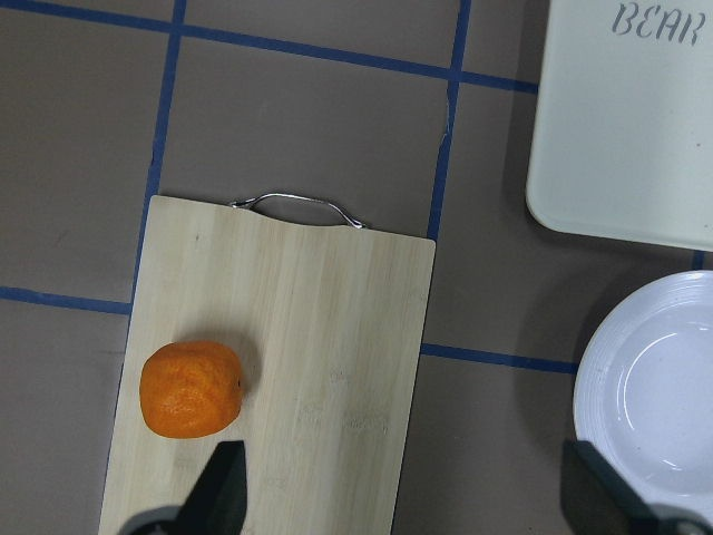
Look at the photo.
What depth does the camera see the surface at [598, 385] at, in centimeters? Answer in JSON.
Answer:
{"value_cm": 43.8}
What distance separates the surface at [98, 124] from the camera, in centimeters? Answer in JSON.
Answer:
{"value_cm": 43.9}
Need depth of the surface at [196, 90] from the camera. Give it in centimeters. Answer in JSON.
Answer:
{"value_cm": 44.2}
what depth is the surface at [416, 77] at
Give it in centimeters. Answer in JSON.
Answer:
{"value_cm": 45.1}
i need the depth for the surface at [623, 207]
Give it in centimeters. Answer in JSON.
Answer:
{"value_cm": 45.7}
Depth to the surface at [570, 352], please. Give it in centimeters. Answer in JSON.
Answer:
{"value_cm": 46.0}
